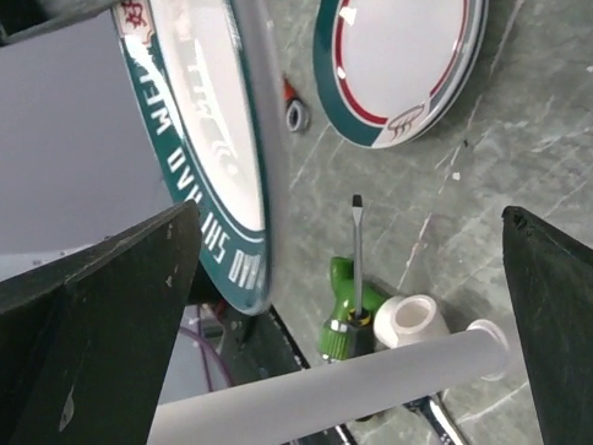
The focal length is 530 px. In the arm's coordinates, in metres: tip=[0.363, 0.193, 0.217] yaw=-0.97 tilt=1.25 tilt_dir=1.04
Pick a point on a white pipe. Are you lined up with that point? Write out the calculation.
White pipe: pixel (270, 411)
Where the gripper would land if it went straight down: (348, 215)
Error right in the picture ≈ -0.074 m
Error up in the picture ≈ -0.073 m
Picture right, in the arm's axes = (cos(yaw), sin(yaw)) = (cos(-0.97), sin(-0.97)) = (0.565, -0.825)
Picture up, in the arm's axes = (-sin(yaw), cos(yaw)) = (0.825, 0.565)
Move = error right × picture right + error up × picture up = -0.074 × (0.565, -0.825) + (-0.073) × (0.825, 0.565) = (-0.102, 0.020) m
Target = tip + move = (0.363, 0.193) + (-0.102, 0.020) = (0.261, 0.213) m
Distance to move = √((-0.102)² + 0.020²) = 0.104 m
Lined up (within 0.02 m)? 0.104 ≥ 0.02, so no
